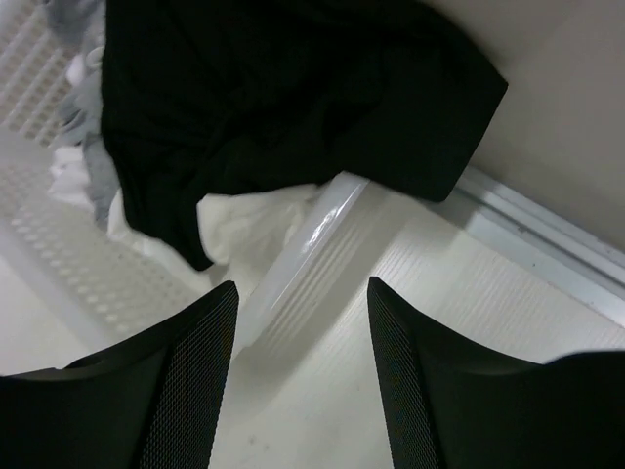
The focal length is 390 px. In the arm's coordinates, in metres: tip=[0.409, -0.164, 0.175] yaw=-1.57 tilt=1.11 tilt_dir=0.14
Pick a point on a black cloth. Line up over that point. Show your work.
Black cloth: at (232, 97)
Where the gripper would land: (365, 303)
Gap right in the picture ≈ -0.068 m
Gap up in the picture ≈ 0.134 m
Picture right, in the arm's axes = (cos(yaw), sin(yaw)) = (cos(-1.57), sin(-1.57)) = (0.001, -1.000)
Picture up, in the arm's axes = (-sin(yaw), cos(yaw)) = (1.000, 0.001)
Move = gap right × picture right + gap up × picture up = -0.068 × (0.001, -1.000) + 0.134 × (1.000, 0.001) = (0.134, 0.068) m
New position = tip + move = (0.409, -0.164) + (0.134, 0.068) = (0.543, -0.096) m
Length of the move = √(0.134² + 0.068²) = 0.150 m
Lined up before moving (within 0.02 m)? 0.150 ≥ 0.02, so no
